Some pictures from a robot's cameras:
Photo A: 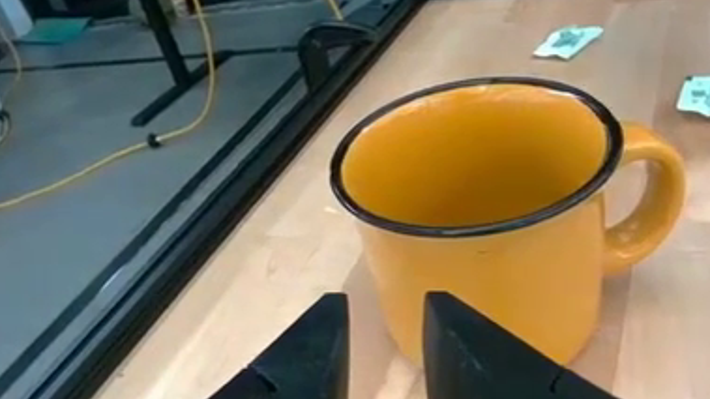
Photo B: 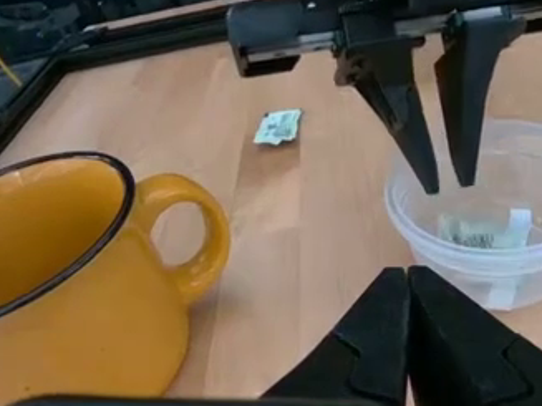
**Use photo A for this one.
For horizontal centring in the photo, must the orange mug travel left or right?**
left

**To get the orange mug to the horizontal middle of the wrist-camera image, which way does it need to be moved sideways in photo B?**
right

